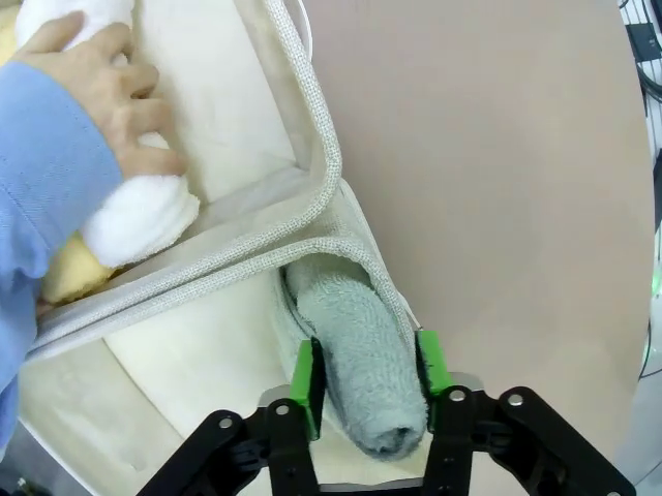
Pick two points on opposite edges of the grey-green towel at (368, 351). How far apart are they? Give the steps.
True size ~ 2.8 cm
Endpoints: (326, 368), (400, 339)
Apparent size = sqrt((400 - 326)**2 + (368 - 339)**2) = 79 px
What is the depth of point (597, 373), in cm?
37.9
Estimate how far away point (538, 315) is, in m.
0.336
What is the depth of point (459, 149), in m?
0.276
